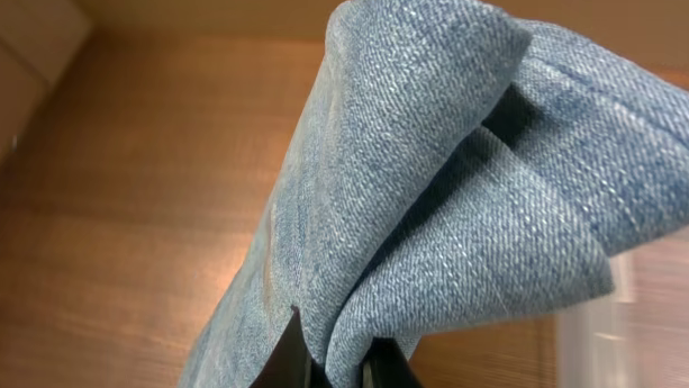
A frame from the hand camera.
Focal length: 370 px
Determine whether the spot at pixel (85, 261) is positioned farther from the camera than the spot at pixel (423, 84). yes
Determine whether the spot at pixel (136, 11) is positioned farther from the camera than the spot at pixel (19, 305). yes
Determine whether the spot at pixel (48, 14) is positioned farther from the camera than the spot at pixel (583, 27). yes
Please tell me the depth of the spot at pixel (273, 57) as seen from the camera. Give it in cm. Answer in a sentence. The spot at pixel (273, 57) sits 46 centimetres from the camera.
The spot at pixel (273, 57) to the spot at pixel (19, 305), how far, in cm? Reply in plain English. Straight-line distance, the spot at pixel (273, 57) to the spot at pixel (19, 305): 38 centimetres.
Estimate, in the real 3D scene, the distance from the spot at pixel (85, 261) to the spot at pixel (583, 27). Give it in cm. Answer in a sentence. The estimated distance from the spot at pixel (583, 27) to the spot at pixel (85, 261) is 56 centimetres.
